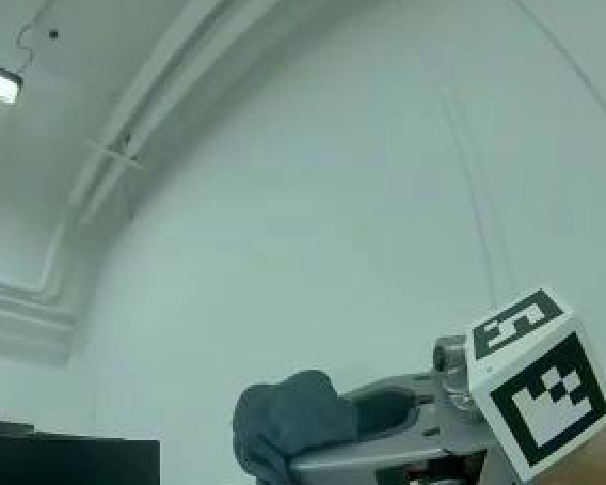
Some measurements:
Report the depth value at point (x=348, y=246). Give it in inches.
Approx. 32.4 inches.
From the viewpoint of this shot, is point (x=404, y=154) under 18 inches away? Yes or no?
No.
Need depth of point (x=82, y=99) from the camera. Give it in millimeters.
Approx. 2165 millimeters.
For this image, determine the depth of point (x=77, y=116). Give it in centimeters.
Approx. 225.5 centimeters.
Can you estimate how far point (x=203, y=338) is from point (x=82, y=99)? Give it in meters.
Approx. 2.214 meters.
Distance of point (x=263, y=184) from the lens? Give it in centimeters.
Approx. 126.0 centimeters.
